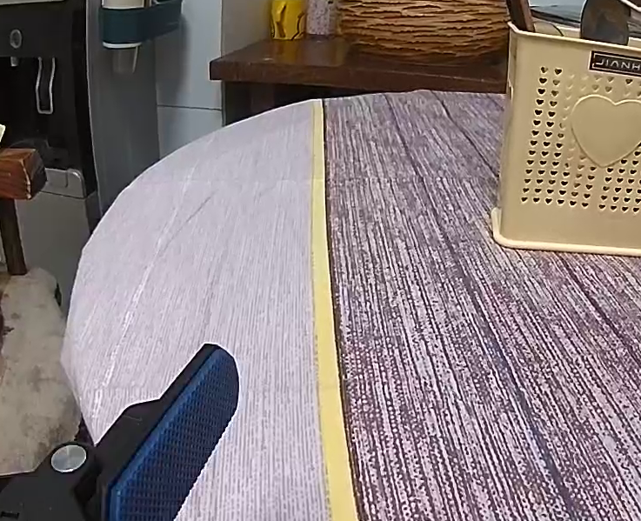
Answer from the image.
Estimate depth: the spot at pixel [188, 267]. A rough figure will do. 0.35 m
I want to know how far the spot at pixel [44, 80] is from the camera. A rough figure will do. 0.86 m
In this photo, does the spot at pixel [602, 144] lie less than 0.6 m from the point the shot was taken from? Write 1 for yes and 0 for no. 1
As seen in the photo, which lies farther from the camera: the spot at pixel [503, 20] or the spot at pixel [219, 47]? The spot at pixel [219, 47]
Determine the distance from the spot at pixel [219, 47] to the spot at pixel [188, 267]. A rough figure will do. 0.80 m
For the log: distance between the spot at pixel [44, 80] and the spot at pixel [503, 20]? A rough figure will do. 0.87 m
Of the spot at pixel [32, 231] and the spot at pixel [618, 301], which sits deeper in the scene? The spot at pixel [32, 231]
